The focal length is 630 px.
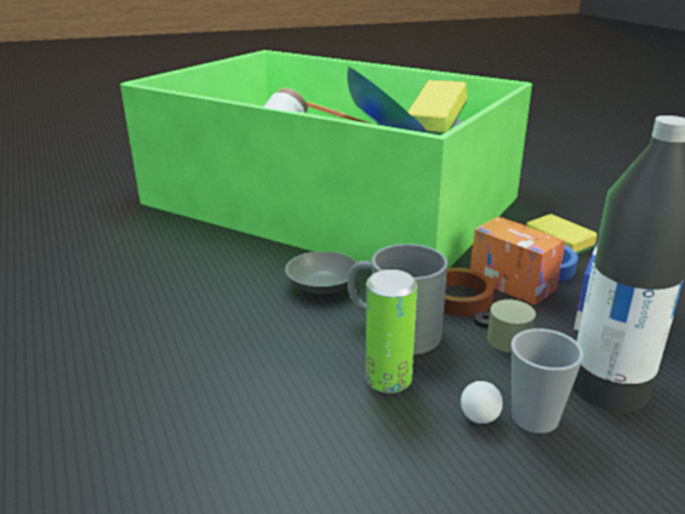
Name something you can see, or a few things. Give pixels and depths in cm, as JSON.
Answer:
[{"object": "sponge", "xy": [565, 230], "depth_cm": 102.8}, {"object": "bowl", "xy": [320, 272], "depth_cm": 95.2}, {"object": "cylinder", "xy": [508, 323], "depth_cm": 75.8}]

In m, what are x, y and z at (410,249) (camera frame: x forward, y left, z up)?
(0.805, -0.087, 0.010)

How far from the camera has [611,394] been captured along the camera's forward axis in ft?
2.19

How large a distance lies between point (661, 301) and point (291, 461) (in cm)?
39.8

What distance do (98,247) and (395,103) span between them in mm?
531

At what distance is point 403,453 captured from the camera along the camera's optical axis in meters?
0.63

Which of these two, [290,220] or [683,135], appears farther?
[290,220]

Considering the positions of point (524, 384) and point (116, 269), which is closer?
point (524, 384)

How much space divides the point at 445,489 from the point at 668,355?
370mm

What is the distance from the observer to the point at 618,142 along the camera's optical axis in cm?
155.3

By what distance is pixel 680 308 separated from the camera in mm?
861

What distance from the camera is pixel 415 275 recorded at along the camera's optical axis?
82.1cm

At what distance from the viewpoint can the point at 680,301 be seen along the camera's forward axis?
87.9 centimetres

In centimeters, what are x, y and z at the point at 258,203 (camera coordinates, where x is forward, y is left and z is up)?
(104.8, 13.7, 8.9)

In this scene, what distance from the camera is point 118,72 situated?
2278 mm

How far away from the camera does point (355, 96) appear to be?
1.05 meters

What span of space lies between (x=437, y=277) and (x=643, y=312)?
0.23 meters

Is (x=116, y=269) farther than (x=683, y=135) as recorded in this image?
Yes
